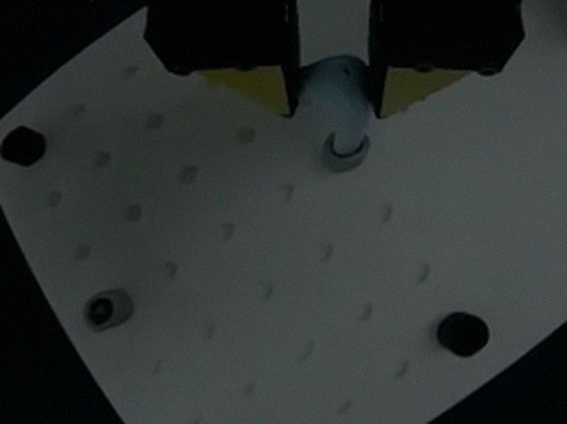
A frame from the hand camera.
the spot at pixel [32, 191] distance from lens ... 13.5cm
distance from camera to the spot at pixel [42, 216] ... 13.4cm
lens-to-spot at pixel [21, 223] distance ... 13.4cm
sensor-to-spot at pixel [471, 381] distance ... 12.2cm
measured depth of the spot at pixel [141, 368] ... 12.7cm
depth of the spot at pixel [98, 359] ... 12.8cm
